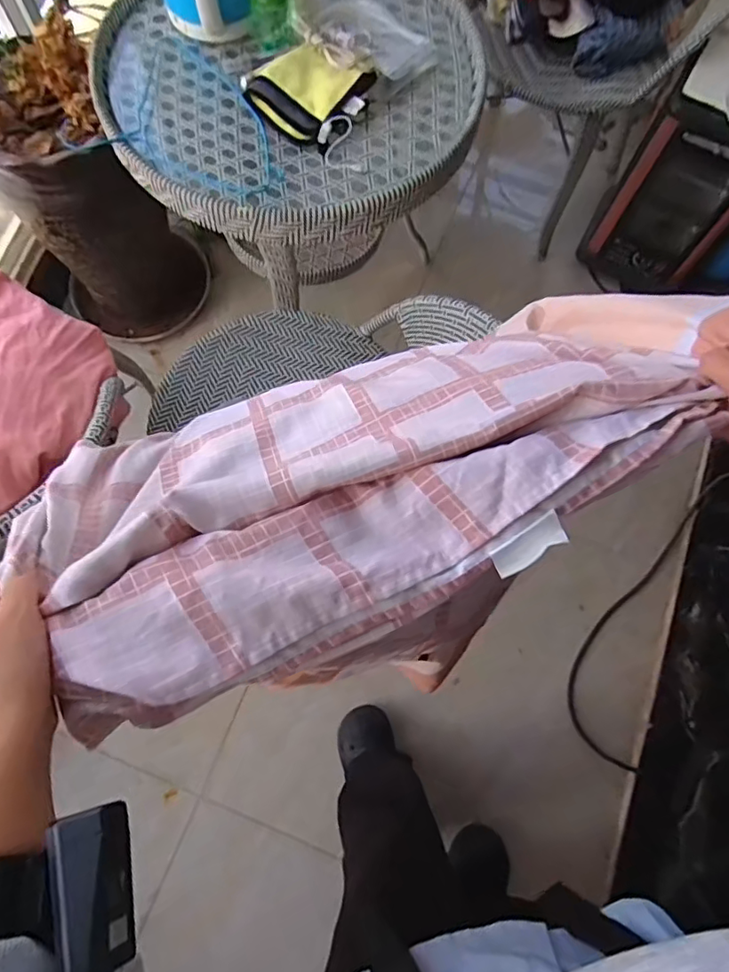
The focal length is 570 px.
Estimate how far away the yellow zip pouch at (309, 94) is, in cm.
83.7
